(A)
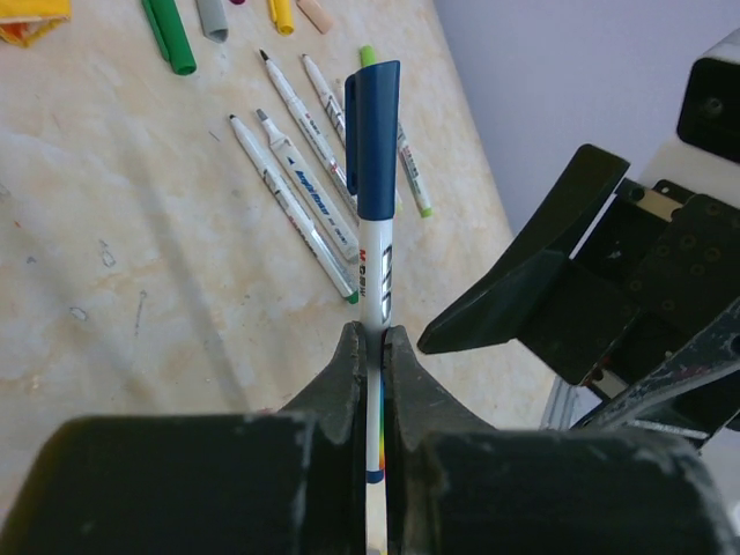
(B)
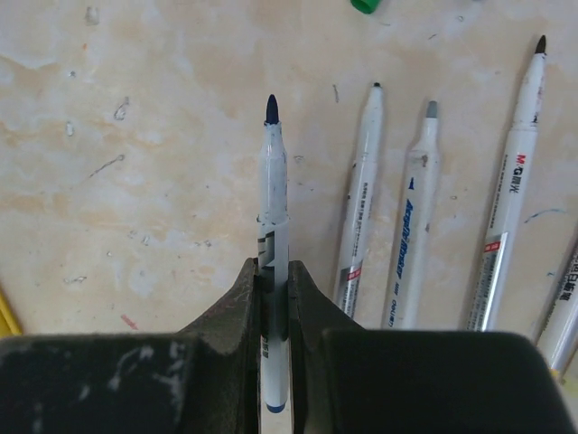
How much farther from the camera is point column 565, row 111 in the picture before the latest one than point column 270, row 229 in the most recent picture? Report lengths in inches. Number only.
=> 21
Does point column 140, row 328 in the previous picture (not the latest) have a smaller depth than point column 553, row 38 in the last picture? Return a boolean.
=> false
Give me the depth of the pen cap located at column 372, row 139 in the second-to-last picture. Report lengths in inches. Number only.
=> 5
